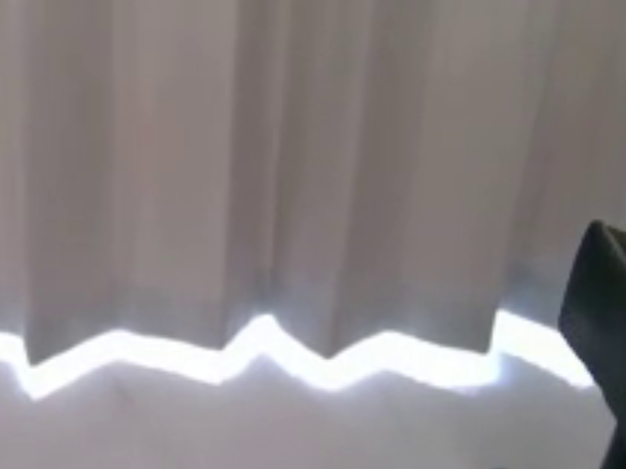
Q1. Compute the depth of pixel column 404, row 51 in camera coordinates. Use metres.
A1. 1.240 metres.

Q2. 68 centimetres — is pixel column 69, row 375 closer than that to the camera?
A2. Nope.

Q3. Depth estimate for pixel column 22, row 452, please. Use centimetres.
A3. 113.2 centimetres.

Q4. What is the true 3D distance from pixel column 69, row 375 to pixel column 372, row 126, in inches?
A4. 20.4 inches.

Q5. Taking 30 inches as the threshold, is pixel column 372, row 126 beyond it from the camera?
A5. Yep.

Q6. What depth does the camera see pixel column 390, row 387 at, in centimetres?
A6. 136.6 centimetres.

